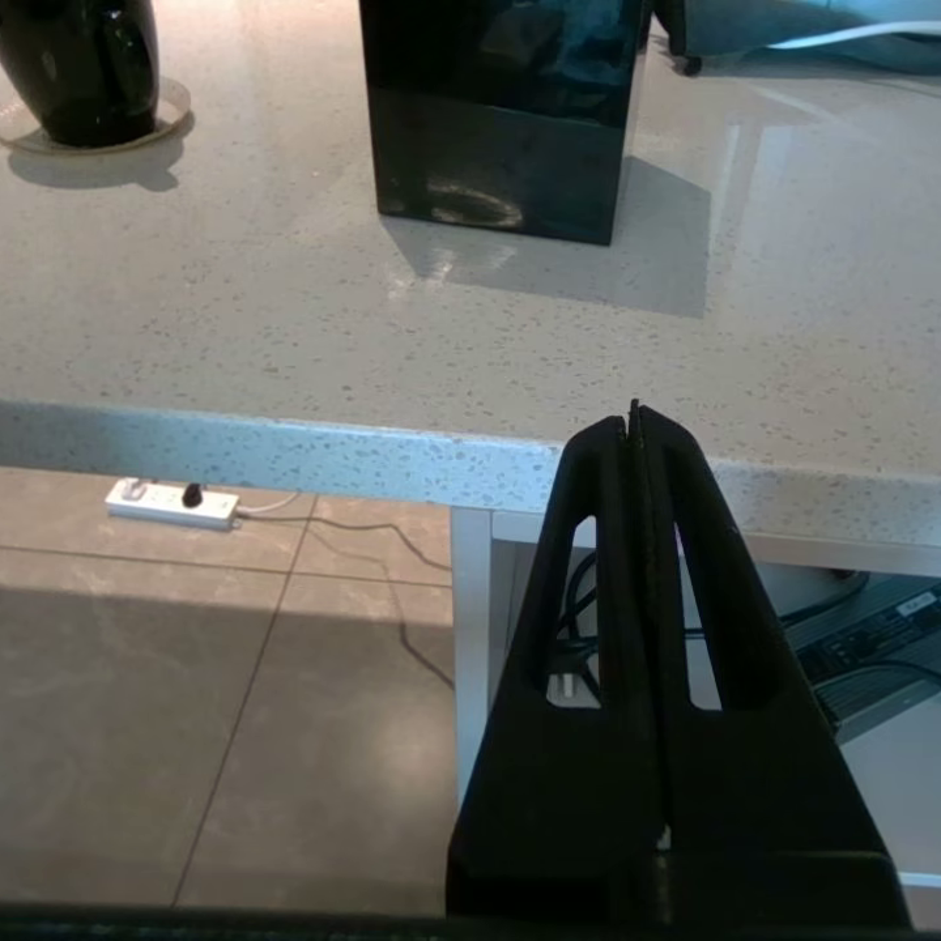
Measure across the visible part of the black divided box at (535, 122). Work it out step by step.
True span ≈ 12.4 cm
Edges: (370, 122), (629, 122)
Span in the image = 629 - 370 = 259 px
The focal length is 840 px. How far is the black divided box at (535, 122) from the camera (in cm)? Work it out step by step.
Depth = focal length * true span / span in the image = 840 * 12.4 / 259 = 40.2 cm
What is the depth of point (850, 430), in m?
0.325
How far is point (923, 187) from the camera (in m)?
0.485
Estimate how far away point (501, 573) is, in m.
0.353
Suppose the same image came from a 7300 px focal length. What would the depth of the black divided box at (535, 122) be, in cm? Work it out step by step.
Depth = focal length * true span / span in the image = 7300 * 12.4 / 259 = 349.5 cm
